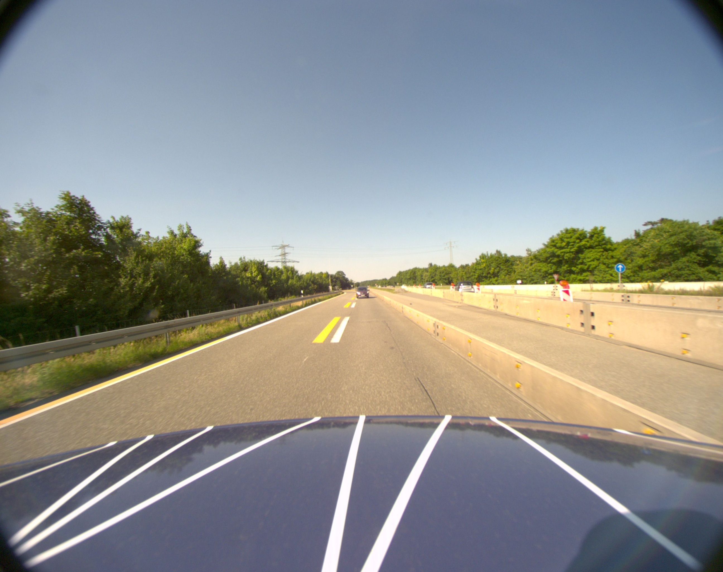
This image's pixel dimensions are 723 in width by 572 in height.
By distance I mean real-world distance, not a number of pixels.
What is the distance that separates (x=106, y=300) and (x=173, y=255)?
5073 millimetres

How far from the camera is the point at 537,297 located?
20.0 meters

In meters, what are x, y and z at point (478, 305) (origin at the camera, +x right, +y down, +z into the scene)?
(6.90, 1.00, 15.18)

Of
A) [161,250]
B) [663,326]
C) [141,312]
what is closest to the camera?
[663,326]

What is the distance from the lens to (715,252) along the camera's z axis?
25.0 metres

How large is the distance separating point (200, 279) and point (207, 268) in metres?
1.48

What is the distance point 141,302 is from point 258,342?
21.5ft

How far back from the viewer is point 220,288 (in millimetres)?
19952

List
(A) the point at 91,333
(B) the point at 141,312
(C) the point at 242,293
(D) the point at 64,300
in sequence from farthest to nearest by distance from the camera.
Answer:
1. (C) the point at 242,293
2. (B) the point at 141,312
3. (A) the point at 91,333
4. (D) the point at 64,300

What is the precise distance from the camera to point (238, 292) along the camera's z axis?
20788mm

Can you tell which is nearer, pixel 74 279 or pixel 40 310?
pixel 40 310

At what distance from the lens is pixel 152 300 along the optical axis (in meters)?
10.8

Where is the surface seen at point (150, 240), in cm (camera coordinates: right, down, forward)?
(-1164, -265, 1389)

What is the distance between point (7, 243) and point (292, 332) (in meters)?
8.57

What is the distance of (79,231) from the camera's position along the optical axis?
994 cm

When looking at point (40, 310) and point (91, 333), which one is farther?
point (91, 333)

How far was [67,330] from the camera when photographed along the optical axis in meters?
7.60

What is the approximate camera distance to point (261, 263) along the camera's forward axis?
102 feet

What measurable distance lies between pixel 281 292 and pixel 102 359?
972 inches

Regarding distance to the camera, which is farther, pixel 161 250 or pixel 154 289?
pixel 161 250

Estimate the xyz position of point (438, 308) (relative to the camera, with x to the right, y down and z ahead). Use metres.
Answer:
(4.98, 1.30, 16.77)

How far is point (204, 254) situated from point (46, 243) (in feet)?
32.7

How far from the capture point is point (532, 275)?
4450cm
